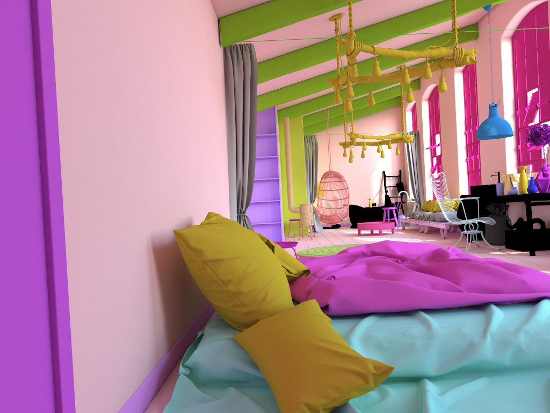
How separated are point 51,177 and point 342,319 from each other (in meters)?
1.69

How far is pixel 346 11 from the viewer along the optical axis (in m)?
6.29

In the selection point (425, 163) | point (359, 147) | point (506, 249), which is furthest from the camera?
point (359, 147)

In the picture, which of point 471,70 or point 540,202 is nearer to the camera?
point 540,202

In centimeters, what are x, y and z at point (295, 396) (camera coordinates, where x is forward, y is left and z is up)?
(181, -8, -70)

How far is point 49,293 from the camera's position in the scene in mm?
1344

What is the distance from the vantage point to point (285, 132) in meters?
10.8

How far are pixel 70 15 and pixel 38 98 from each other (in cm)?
39

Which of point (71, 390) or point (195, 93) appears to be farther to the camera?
point (195, 93)

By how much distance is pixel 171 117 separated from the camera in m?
2.86

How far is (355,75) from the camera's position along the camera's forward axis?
5823mm

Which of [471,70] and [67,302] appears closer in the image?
[67,302]

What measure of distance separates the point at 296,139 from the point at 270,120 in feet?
6.73

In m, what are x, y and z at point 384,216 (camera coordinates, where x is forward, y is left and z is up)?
(13.51, -3.12, -0.14)

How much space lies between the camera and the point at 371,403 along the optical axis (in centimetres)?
199

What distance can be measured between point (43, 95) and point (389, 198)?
14497 millimetres

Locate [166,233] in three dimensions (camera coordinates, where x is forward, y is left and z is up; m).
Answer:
(2.60, 0.59, -0.12)

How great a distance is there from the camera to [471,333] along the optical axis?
2.26 metres

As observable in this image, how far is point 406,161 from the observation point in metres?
15.2

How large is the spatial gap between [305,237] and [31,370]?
10.6 metres

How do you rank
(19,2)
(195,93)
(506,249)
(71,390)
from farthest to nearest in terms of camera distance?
(506,249), (195,93), (71,390), (19,2)

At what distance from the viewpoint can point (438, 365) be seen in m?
2.19

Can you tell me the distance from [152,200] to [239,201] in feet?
10.6
